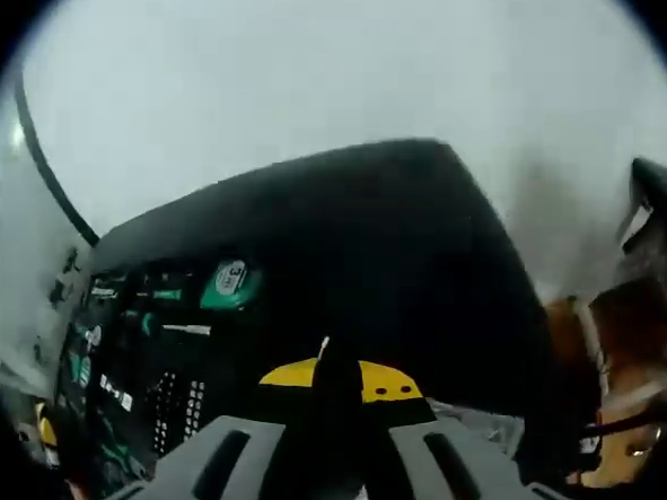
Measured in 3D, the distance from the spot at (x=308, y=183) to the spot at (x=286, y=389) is 10 in.
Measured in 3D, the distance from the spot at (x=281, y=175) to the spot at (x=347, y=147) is 5 in.
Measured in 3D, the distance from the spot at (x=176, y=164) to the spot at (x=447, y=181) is 21 in.
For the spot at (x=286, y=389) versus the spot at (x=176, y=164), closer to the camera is the spot at (x=286, y=389).
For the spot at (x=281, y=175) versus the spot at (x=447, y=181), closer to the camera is the spot at (x=447, y=181).
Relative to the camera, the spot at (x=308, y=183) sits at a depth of 12 in.
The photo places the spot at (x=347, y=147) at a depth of 15 in.
